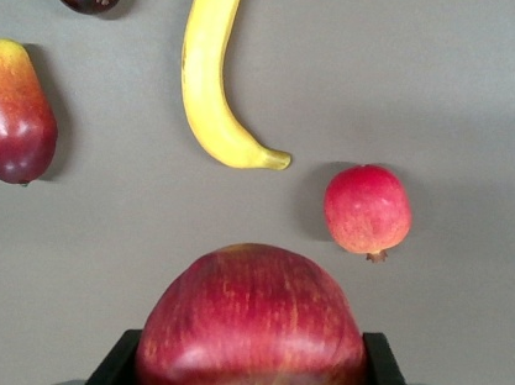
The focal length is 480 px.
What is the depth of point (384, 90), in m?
0.441
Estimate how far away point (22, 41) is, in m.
0.427
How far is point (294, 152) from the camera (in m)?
0.453
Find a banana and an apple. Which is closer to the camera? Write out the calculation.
Banana: pixel (219, 131), depth ≈ 41.2 cm
Apple: pixel (251, 353), depth ≈ 12.0 cm
Compare the depths: 12.0 < 41.2
Closer: apple
